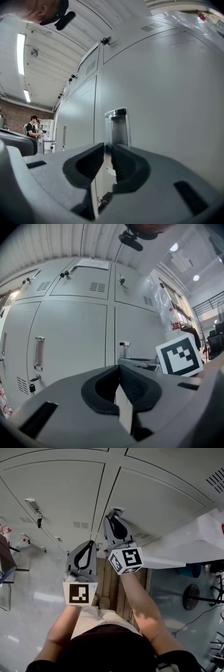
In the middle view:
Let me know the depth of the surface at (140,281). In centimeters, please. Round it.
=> 36 cm or so.
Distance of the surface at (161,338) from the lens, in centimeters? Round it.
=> The depth is 29 cm.
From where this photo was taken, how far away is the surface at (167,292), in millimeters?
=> I'd say 2077 mm.
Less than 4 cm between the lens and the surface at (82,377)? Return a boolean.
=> False
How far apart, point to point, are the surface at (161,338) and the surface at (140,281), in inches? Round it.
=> That's roughly 16 in.
